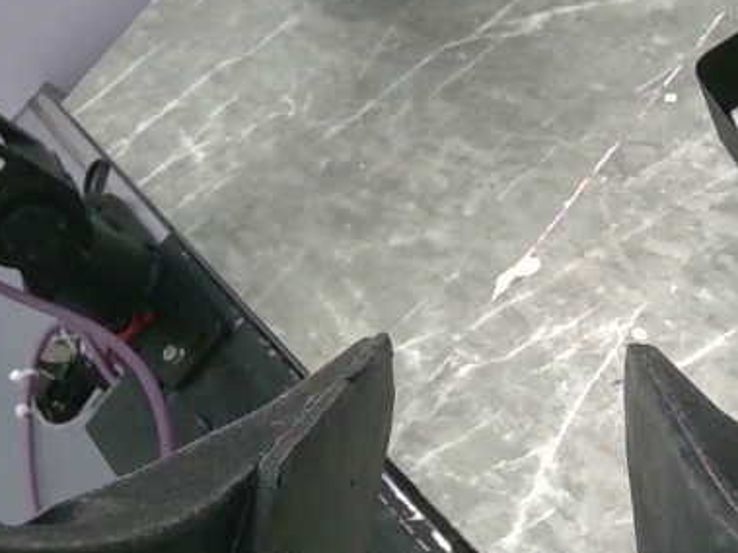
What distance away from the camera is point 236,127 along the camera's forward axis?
2.172 ft

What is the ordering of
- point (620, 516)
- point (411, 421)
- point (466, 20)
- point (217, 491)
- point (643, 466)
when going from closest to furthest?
point (217, 491)
point (643, 466)
point (620, 516)
point (411, 421)
point (466, 20)

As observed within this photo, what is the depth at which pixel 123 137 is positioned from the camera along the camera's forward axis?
0.738 meters

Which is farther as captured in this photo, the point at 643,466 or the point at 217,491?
the point at 643,466

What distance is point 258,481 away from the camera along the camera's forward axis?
87 millimetres

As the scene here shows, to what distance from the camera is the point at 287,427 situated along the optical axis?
10.3 centimetres

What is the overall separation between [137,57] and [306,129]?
24.1 cm

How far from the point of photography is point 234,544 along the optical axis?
7.7cm

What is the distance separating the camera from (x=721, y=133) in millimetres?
374

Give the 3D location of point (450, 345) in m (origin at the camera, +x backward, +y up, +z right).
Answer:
(-0.473, -0.038, 0.047)

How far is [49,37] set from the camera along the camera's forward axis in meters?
0.803

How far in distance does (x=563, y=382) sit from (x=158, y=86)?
18.43 inches

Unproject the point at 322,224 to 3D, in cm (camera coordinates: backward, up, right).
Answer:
(-56.8, 3.4, -2.8)

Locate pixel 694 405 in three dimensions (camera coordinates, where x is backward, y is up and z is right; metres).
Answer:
(-0.103, -0.017, 0.042)

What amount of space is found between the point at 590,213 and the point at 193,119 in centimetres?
36.1

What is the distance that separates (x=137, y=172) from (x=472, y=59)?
29.6 centimetres

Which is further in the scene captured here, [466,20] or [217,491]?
[466,20]

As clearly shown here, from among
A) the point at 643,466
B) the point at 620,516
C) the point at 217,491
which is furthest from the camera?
the point at 620,516

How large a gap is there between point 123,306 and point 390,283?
19.2 centimetres

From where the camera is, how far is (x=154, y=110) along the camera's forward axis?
729mm

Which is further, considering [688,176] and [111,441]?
[111,441]

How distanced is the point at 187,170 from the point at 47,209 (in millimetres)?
153

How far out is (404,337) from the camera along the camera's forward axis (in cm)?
49.3
